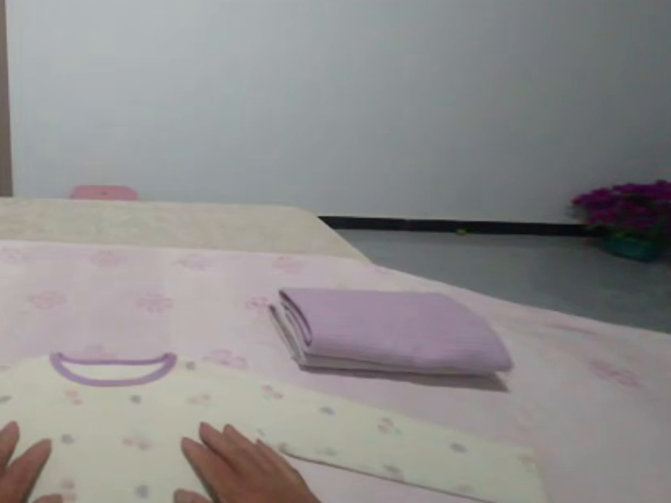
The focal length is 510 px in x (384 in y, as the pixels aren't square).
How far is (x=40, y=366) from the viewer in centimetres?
49.0

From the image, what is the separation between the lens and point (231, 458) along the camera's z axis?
445 mm

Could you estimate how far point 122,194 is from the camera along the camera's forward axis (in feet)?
5.442

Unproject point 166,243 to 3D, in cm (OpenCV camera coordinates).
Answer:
(-27.3, -1.4, 86.1)

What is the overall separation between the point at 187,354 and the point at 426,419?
0.242 m

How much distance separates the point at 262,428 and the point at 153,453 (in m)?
0.110

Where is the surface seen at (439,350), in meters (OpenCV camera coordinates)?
(0.096, 0.136, 0.651)

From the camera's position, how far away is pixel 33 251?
0.724 m

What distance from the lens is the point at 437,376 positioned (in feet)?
2.225

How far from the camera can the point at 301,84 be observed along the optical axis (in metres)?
1.669

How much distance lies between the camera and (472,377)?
0.697 metres

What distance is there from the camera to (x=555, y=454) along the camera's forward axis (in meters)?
0.613

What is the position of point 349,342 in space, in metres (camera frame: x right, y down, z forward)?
(0.009, 0.128, 0.621)

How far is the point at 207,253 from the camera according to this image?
85.4 cm
